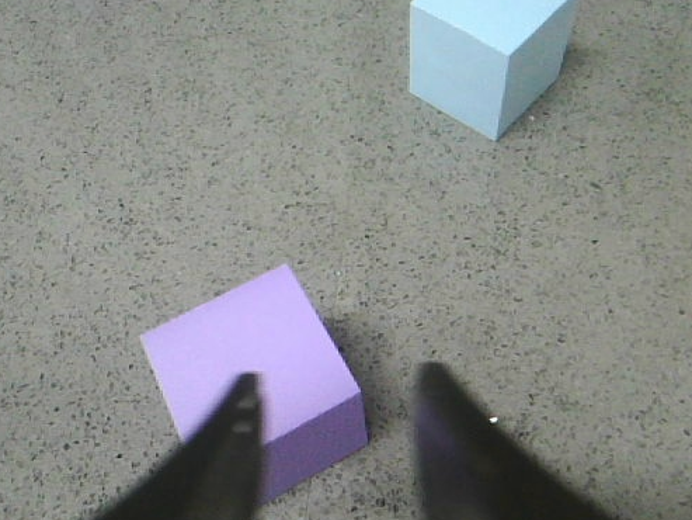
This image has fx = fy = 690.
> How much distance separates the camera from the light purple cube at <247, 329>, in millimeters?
254 mm.
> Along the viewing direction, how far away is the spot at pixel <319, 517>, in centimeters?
About 27.7 cm.
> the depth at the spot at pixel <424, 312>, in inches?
Around 12.5 in.
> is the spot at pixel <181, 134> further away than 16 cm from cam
yes
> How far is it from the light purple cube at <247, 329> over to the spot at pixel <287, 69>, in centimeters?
About 20.5 cm apart.
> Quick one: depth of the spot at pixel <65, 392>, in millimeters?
Roughly 310 mm.
